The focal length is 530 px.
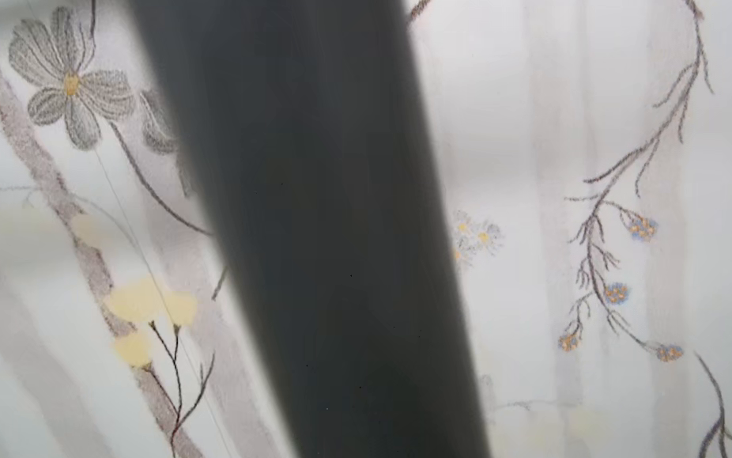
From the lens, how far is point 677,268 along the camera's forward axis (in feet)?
1.48

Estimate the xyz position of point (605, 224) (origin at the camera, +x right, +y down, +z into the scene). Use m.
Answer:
(0.217, -0.004, 0.453)

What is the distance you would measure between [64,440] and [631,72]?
2.236 feet

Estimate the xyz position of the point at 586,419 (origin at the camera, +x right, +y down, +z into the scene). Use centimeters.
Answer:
(23.3, 18.7, 51.6)

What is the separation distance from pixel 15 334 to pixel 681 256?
66.3 centimetres

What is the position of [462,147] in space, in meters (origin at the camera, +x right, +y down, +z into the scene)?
(0.086, -0.064, 0.458)

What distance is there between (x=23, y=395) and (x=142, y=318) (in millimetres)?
175

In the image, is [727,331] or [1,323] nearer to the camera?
[727,331]

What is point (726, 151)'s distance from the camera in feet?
1.35

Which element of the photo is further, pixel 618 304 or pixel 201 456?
pixel 201 456

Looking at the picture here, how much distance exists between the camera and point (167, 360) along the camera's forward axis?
587 millimetres

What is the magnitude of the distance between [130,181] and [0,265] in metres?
0.17

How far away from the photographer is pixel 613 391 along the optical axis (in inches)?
19.73

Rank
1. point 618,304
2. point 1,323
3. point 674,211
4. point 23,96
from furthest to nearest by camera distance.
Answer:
point 1,323 → point 23,96 → point 618,304 → point 674,211

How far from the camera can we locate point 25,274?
57.9 centimetres

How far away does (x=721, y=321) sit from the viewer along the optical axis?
0.46 metres

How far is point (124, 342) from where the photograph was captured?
58.8 cm

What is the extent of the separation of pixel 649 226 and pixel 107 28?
0.48m

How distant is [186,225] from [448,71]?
27.6 centimetres

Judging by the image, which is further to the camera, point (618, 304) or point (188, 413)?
point (188, 413)

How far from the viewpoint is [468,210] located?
0.47 metres

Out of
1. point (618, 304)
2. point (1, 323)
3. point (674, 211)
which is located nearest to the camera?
point (674, 211)

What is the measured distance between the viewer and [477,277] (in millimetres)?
492
